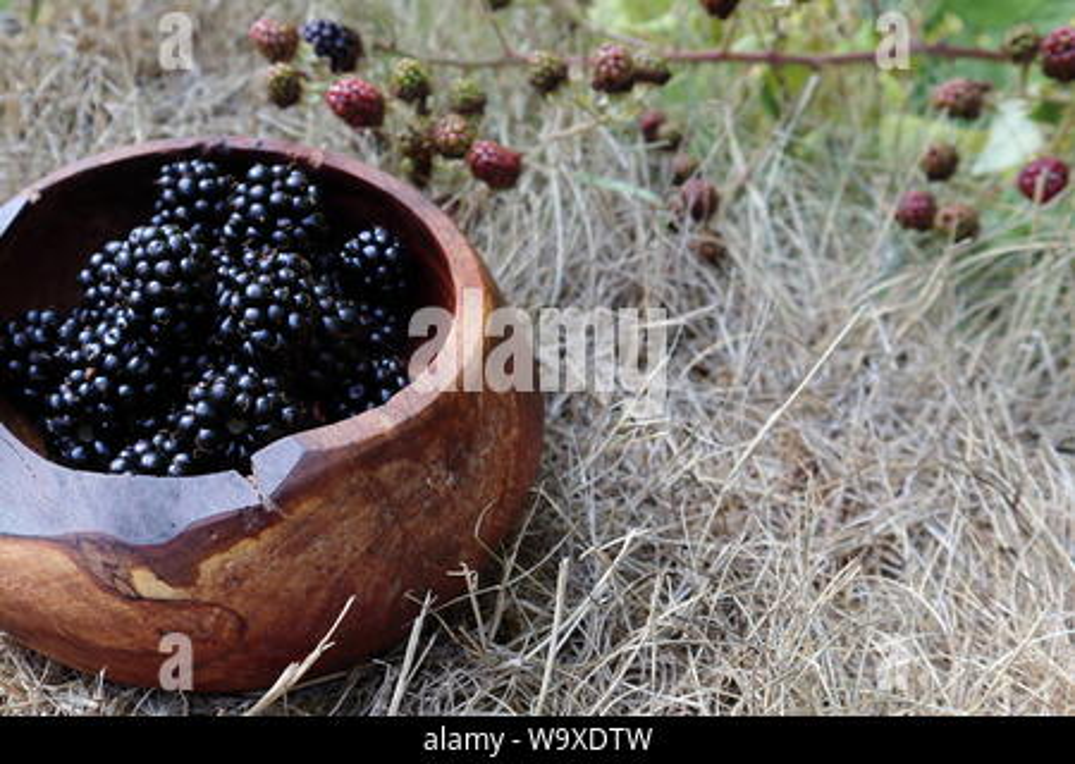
<question>How much is the distance from the bramble stem at column 744, row 58 to the blackberry at column 151, row 280? Tell me briefly.</question>
<answer>Estimated: 6.7 in.</answer>
<question>Can the hand, opened 2 in, get around the blackberry at column 151, row 280? Reply YES or NO.</question>
<answer>YES</answer>
